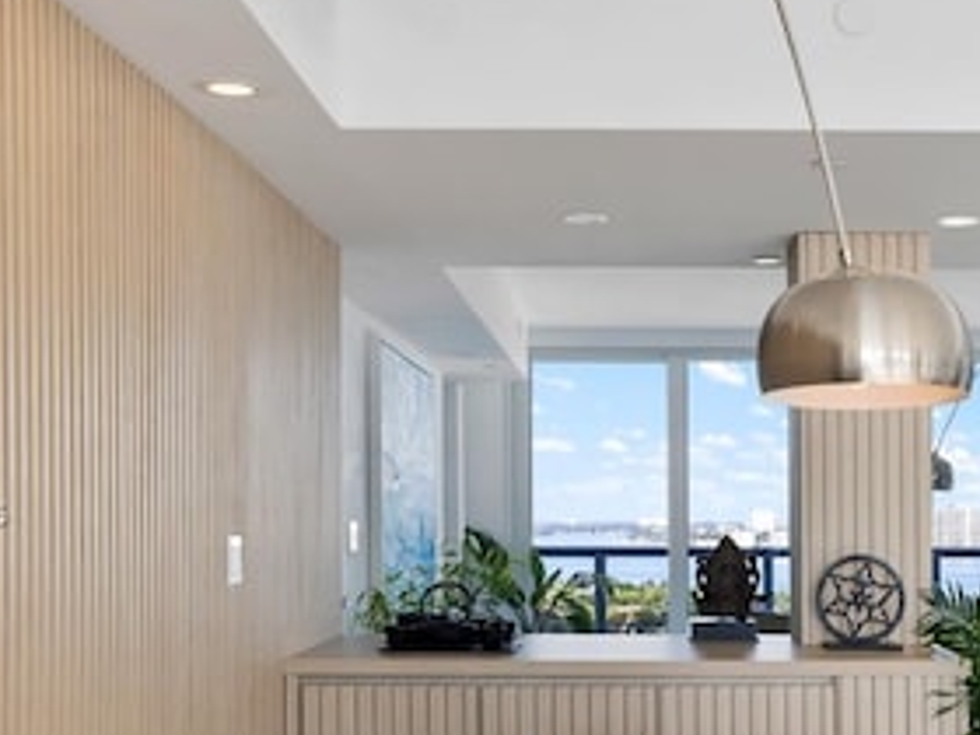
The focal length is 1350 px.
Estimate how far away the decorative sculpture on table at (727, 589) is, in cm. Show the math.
Edges: (723, 535), (723, 642)
True size ≈ 34.6 cm
Size in the image = 642 − 535 = 107 px
Depth = focal length × true size / size in the image = 1350 × 34.6 / 107 = 436.5 cm
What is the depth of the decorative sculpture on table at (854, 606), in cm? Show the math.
Edges: (859, 552), (859, 648)
True size ≈ 29.9 cm
Size in the image = 648 − 552 = 96 px
Depth = focal length × true size / size in the image = 1350 × 29.9 / 96 = 420.5 cm
